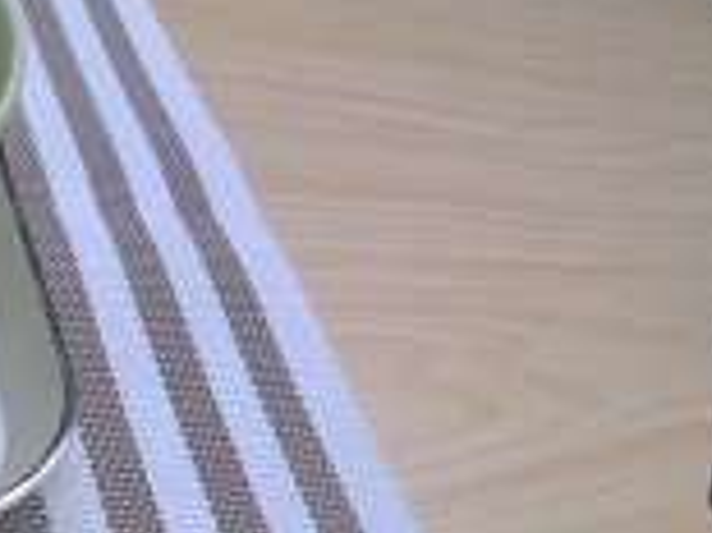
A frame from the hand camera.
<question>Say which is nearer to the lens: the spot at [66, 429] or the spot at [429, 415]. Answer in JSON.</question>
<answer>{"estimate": "spot at [66, 429]"}</answer>
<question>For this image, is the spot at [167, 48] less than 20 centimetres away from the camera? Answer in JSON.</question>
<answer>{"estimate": false}</answer>
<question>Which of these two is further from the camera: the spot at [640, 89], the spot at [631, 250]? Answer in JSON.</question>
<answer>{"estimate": "spot at [640, 89]"}</answer>
